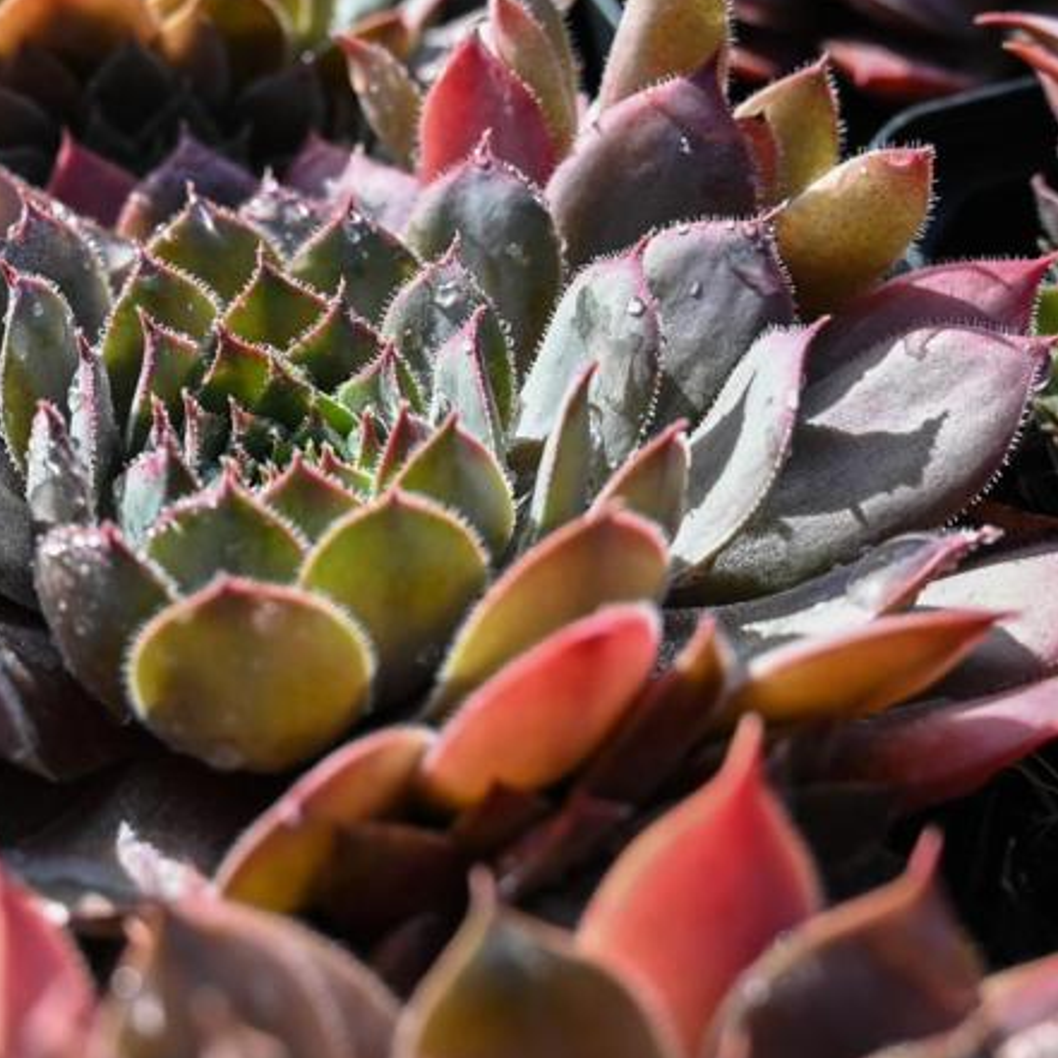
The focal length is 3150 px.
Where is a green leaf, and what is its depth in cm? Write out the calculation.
Position in the image: (250, 675)
Opposite edges: (130, 677), (373, 675)
Span in the image = sqrt((373 - 130)**2 + (677 - 675)**2) = 243 px
Physical span ~ 1.6 cm
Depth = focal length * physical span / span in the image = 3150 * 1.6 / 243 = 20.7 cm
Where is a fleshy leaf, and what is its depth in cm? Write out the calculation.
Position in the image: (704, 896)
Opposite edges: (648, 996), (756, 720)
Span in the image = sqrt((756 - 648)**2 + (996 - 720)**2) = 296 px
Physical span ~ 1.7 cm
Depth = focal length * physical span / span in the image = 3150 * 1.7 / 296 = 18.1 cm
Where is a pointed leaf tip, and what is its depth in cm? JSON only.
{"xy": [668, 20], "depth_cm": 24.9}
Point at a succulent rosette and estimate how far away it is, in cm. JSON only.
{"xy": [334, 473], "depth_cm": 22.5}
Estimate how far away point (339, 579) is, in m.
0.207
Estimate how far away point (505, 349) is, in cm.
23.3
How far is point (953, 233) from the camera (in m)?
0.307
